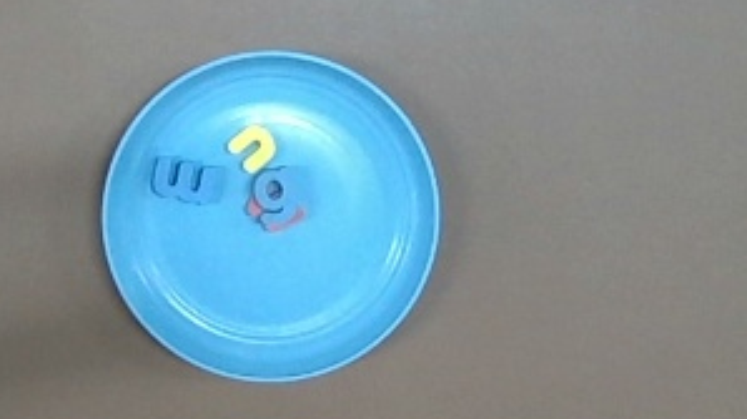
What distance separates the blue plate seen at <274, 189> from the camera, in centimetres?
58.6 centimetres
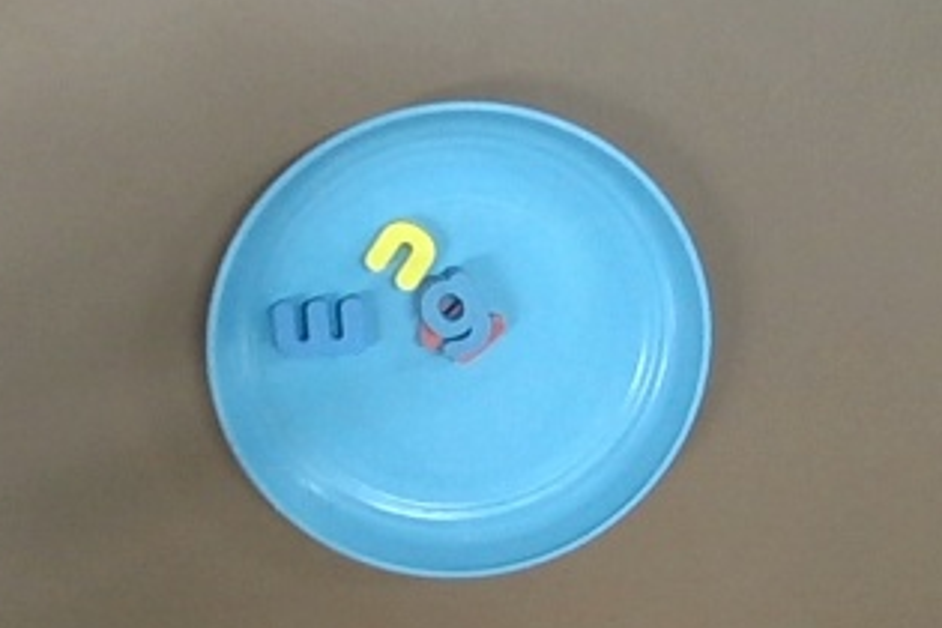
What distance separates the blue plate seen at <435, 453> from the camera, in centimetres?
49.1 centimetres
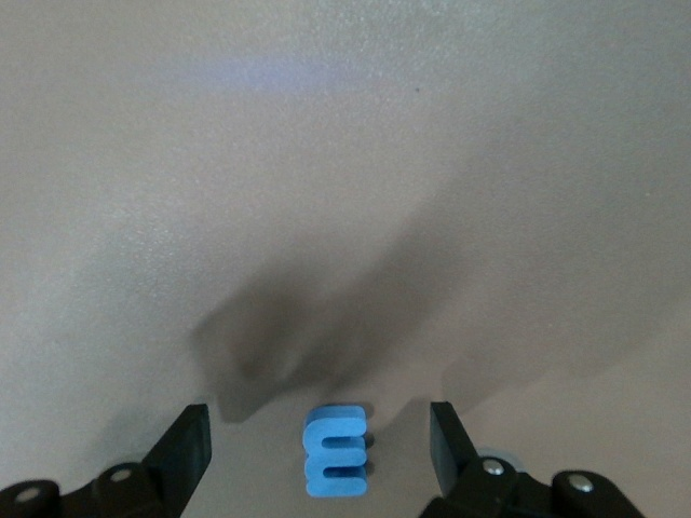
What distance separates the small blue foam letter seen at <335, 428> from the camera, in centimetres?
15.6 centimetres
